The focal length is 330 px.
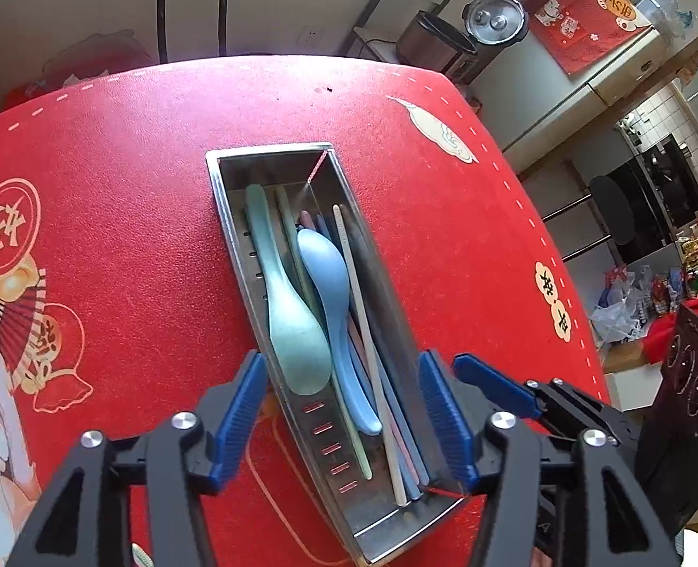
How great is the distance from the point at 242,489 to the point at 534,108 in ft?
5.816

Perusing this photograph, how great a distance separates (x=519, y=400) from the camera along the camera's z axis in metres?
0.156

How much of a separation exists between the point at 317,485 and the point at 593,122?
2.194 m

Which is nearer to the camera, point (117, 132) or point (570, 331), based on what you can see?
point (117, 132)

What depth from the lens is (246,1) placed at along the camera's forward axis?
72.5cm

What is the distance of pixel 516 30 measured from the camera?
2.764ft

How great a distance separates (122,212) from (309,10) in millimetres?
1147

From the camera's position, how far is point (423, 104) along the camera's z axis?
39.7cm

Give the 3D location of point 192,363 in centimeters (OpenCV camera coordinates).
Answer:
(-9.7, 5.0, 18.5)

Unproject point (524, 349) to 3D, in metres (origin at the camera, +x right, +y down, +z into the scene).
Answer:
(0.194, 0.073, 0.323)

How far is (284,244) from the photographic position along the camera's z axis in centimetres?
23.7

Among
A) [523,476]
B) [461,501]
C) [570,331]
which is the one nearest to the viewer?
[523,476]

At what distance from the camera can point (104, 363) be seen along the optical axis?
15.8 centimetres

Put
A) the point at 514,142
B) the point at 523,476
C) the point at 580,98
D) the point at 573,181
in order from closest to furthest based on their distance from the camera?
the point at 523,476 < the point at 580,98 < the point at 514,142 < the point at 573,181

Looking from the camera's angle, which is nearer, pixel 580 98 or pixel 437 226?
pixel 437 226

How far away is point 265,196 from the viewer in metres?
0.225

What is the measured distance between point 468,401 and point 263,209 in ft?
0.614

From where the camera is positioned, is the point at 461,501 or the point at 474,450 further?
the point at 461,501

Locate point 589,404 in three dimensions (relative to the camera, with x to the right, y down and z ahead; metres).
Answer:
(0.150, 0.076, 0.155)

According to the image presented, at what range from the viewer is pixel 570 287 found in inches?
16.28

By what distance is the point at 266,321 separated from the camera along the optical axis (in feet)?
0.686

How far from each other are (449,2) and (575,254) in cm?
117.0

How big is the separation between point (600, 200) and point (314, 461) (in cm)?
120.2
